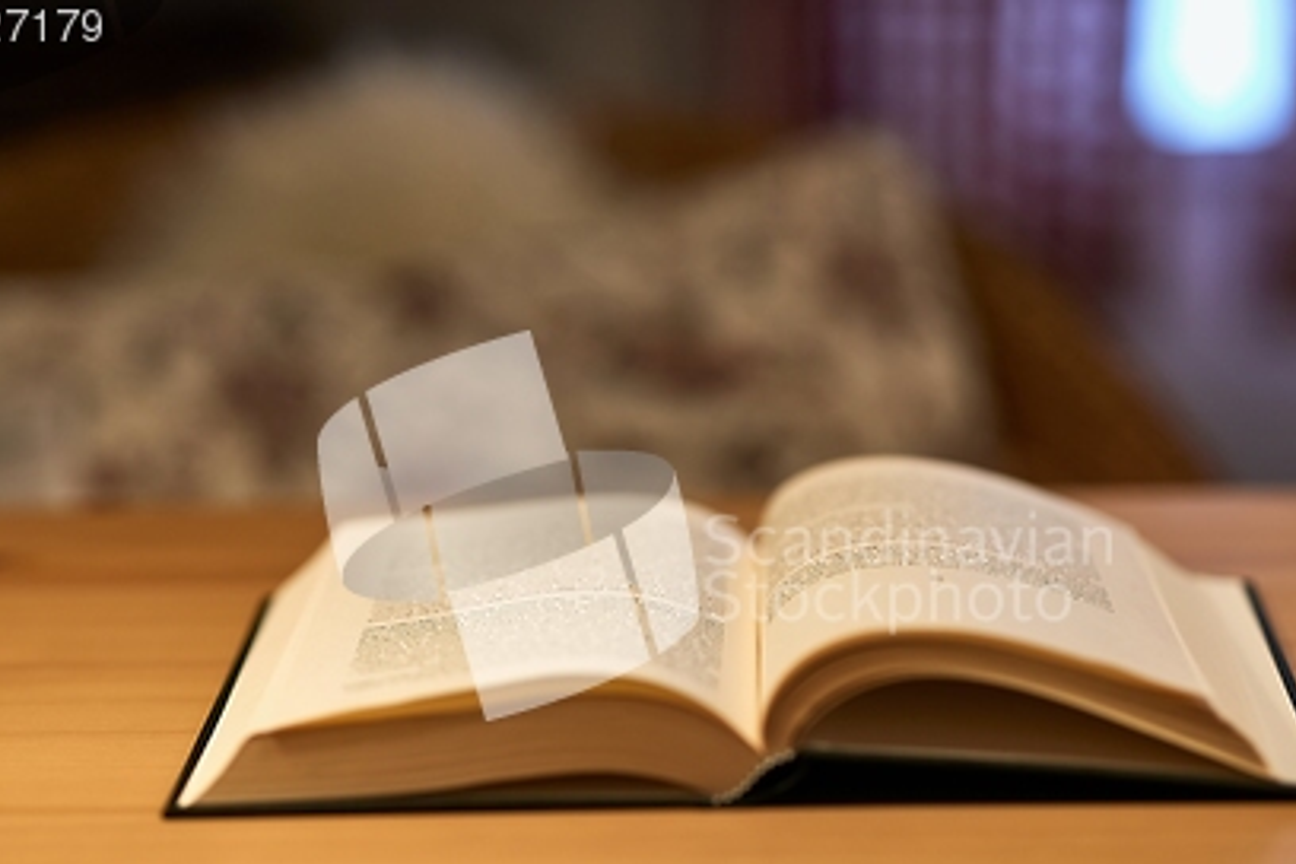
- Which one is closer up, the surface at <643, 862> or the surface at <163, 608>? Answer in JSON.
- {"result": "surface at <643, 862>"}
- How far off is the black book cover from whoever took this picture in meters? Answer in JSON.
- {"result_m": 0.652}
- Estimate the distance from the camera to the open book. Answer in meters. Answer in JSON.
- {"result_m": 0.635}
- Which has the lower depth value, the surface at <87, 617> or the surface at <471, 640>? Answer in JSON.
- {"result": "surface at <471, 640>"}
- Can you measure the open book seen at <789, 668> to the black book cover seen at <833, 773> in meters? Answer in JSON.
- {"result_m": 0.034}
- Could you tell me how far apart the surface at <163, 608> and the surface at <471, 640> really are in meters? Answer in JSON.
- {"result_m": 0.175}
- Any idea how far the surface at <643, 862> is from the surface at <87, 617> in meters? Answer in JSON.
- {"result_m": 0.247}
